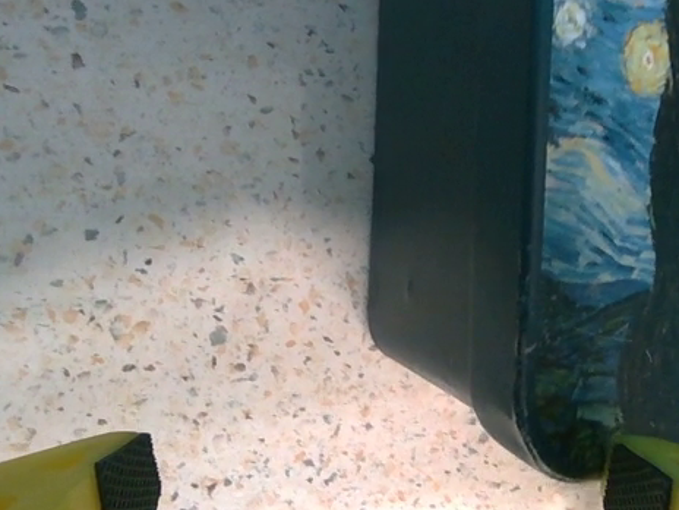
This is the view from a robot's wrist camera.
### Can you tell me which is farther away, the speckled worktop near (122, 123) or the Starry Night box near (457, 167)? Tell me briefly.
The speckled worktop is further away.

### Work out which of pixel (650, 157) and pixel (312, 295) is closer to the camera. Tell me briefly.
Pixel (650, 157).

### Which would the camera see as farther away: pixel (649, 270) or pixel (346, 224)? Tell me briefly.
Pixel (346, 224), it's more distant.

